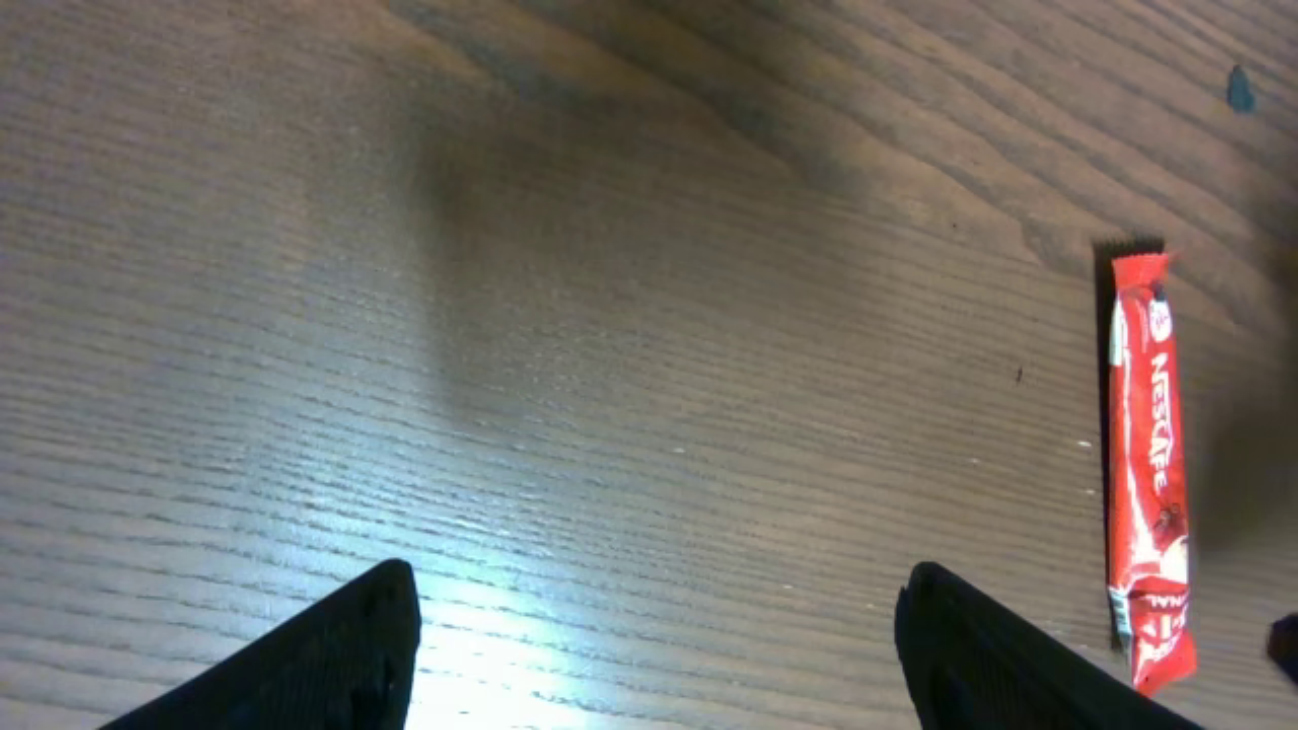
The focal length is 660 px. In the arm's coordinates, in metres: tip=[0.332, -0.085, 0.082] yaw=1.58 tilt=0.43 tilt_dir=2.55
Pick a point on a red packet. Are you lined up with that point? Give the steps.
Red packet: at (1146, 447)
Spot straight below the gripper: (566, 451)
Gap right in the picture: about 0.199 m
Gap up in the picture: about -0.006 m
Picture right, in the arm's axes = (cos(yaw), sin(yaw)) = (cos(1.58), sin(1.58)) = (-0.009, 1.000)
Picture up, in the arm's axes = (-sin(yaw), cos(yaw)) = (-1.000, -0.009)
Move = gap right * picture right + gap up * picture up = 0.199 * (-0.009, 1.000) + (-0.006) * (-1.000, -0.009) = (0.004, 0.199) m
New position = tip + move = (0.332, -0.085) + (0.004, 0.199) = (0.336, 0.114) m
Distance to move = sqrt(0.004^2 + 0.199^2) = 0.199 m
Lined up (within 0.02 m)? 0.199 >= 0.02, so no
